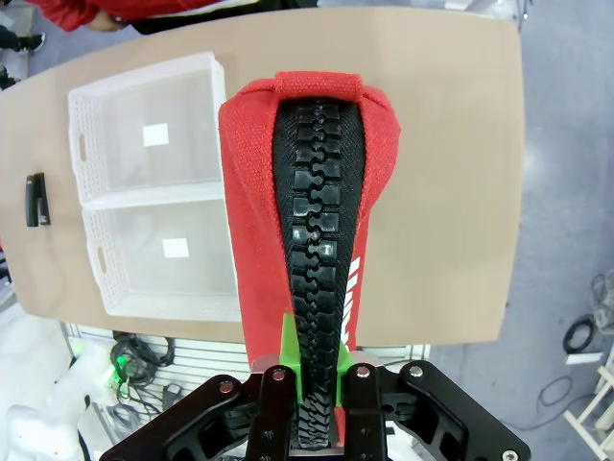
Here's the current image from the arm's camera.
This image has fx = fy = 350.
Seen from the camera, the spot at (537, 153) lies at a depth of 1292 mm.
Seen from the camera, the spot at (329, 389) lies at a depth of 109 mm.
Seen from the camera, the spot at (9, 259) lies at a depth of 682 mm.
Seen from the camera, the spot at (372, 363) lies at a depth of 109 mm.
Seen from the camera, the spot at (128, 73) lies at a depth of 448 mm.
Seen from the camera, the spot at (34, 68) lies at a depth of 1347 mm.
